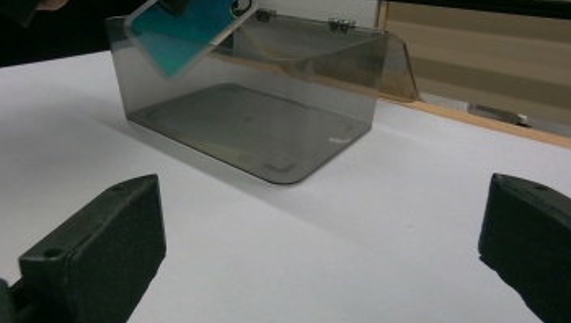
Operator: Has pixel (x=423, y=22) got more than 80 centimetres of space between it and the camera? Reply YES or NO.
Robot: YES
Operator: What's the depth of pixel (x=555, y=296) in this frame?
Robot: about 7.3 centimetres
Operator: Now determine: pixel (x=258, y=274) or pixel (x=410, y=193), which is farther from the camera?
Robot: pixel (x=410, y=193)
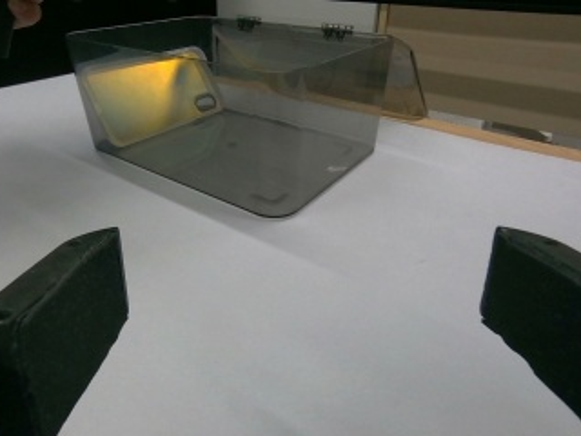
Operator: Has pixel (x=262, y=68) got more than 18 centimetres of space between it and the camera? Reply YES or NO.
Robot: YES
Operator: What's the depth of pixel (x=571, y=278) in this frame?
Robot: about 7.5 centimetres
Operator: Now determine: pixel (x=115, y=135) or pixel (x=98, y=215), which is farther from the camera?
Robot: pixel (x=115, y=135)
